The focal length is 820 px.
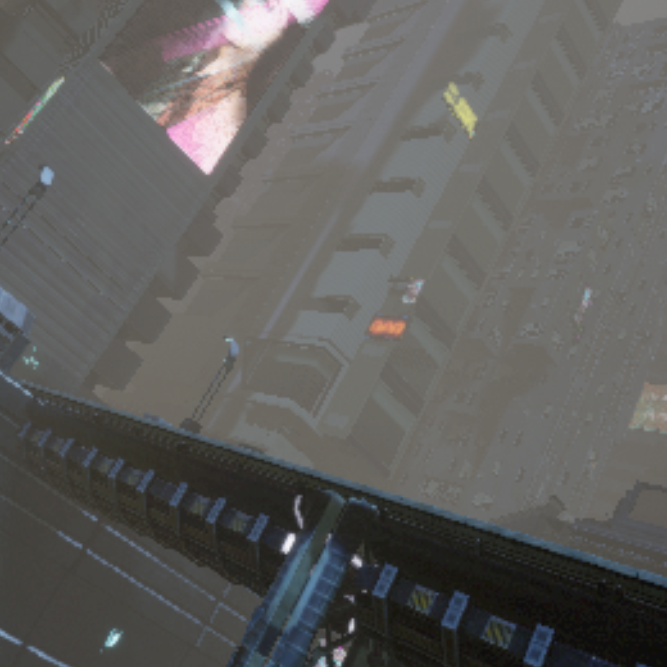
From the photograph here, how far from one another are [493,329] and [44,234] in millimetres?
50751

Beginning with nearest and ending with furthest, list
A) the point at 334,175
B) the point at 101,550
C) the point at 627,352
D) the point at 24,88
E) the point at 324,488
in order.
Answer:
1. the point at 324,488
2. the point at 101,550
3. the point at 24,88
4. the point at 334,175
5. the point at 627,352

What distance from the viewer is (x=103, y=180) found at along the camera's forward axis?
37.0 meters

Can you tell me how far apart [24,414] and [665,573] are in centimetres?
2754

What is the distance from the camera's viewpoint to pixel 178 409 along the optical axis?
6550 centimetres

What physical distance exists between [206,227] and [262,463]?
99.8ft

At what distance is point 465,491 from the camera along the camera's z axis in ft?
235

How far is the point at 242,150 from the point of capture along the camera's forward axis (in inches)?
1845

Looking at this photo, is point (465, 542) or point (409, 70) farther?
point (409, 70)

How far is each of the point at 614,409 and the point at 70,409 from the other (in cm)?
6476

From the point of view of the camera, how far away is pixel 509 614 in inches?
494

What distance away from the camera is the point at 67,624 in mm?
25761

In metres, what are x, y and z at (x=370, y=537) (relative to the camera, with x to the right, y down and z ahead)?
(0.51, 3.29, 14.04)

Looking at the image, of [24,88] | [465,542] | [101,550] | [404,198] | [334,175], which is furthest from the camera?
[334,175]

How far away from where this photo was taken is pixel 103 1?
1568 inches

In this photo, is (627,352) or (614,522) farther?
(627,352)

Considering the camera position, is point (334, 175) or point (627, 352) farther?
point (627, 352)

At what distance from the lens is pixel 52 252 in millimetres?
35523

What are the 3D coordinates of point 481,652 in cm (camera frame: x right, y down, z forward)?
(197, 443, 1236)

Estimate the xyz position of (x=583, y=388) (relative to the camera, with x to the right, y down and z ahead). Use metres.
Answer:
(20.81, 4.29, 74.26)

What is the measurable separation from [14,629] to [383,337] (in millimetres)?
39836

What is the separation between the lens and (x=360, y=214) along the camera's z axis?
67.3 m

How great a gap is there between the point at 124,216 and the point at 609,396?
53465 mm
